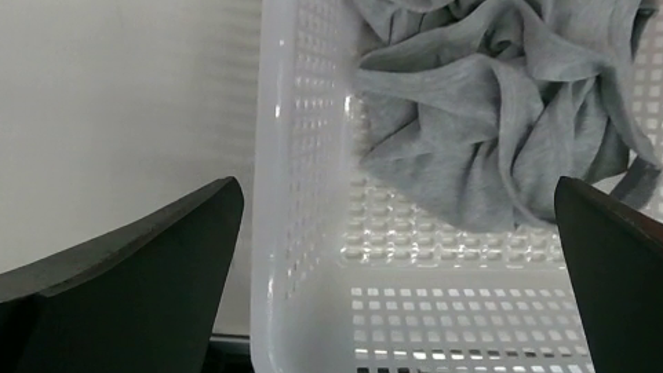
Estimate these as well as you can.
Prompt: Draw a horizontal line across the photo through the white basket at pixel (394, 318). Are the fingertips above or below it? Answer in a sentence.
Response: The fingertips appear above the white basket at pixel (394, 318) in the photo.

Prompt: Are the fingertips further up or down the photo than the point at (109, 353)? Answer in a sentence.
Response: The fingertips are further up in the photo.

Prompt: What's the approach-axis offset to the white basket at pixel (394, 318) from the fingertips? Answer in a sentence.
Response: The white basket at pixel (394, 318) lies ahead of the gripper tips, along the gripper axis, by 3.1cm.

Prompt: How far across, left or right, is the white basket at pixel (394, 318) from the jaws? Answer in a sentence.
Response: The lateral move that lines the hand up with the white basket at pixel (394, 318) is 0.3cm to the left.

